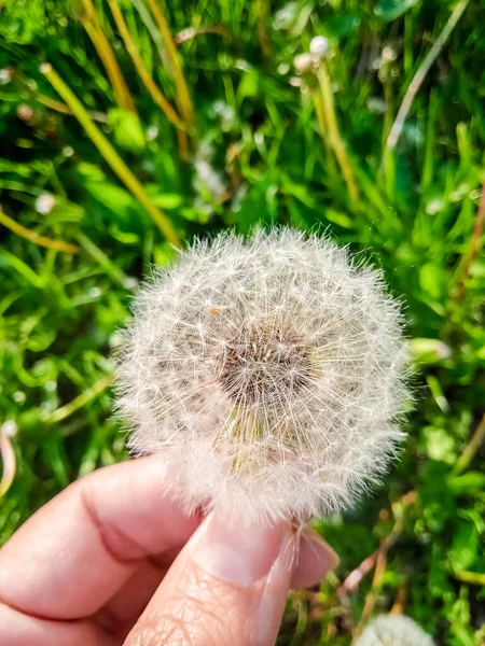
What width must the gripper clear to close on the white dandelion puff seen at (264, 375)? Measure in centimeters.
~4.6 cm
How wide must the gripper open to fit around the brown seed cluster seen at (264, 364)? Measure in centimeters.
~1.4 cm
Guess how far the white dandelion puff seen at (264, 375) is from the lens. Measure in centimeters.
~15.0 cm
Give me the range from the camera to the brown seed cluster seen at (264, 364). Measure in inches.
~5.9 in
